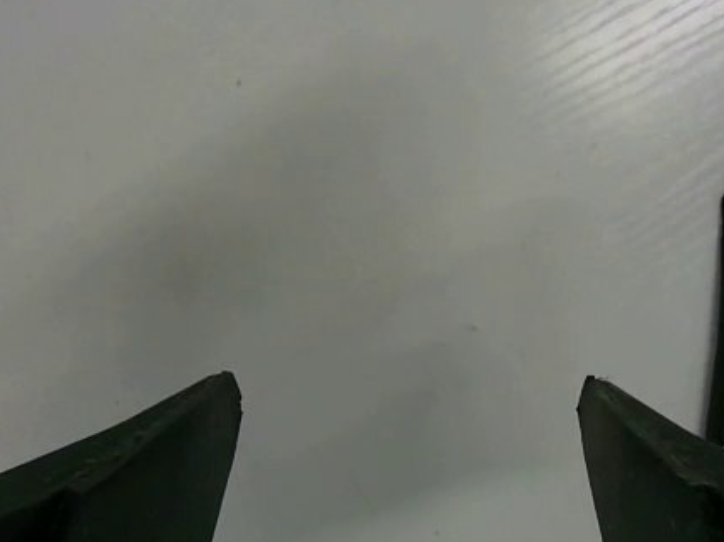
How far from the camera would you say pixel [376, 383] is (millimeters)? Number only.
236
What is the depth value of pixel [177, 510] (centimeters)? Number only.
11.7
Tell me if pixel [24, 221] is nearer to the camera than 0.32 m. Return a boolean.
True
